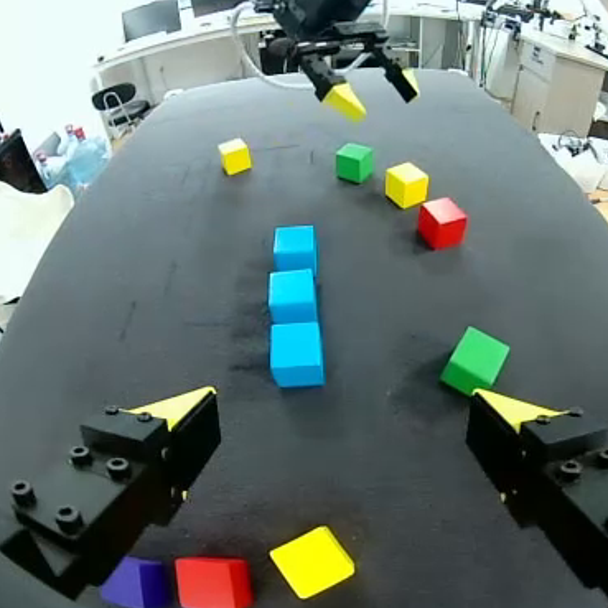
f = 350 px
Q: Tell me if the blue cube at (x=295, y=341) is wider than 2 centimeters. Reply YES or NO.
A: YES
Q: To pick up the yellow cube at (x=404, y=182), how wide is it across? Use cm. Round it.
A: 4
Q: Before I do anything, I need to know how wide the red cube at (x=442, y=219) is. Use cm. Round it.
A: 4
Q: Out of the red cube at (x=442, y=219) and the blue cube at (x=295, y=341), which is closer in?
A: blue cube
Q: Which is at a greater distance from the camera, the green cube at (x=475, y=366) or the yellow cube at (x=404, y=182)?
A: yellow cube
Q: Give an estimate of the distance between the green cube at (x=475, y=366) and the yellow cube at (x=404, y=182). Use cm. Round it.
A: 19
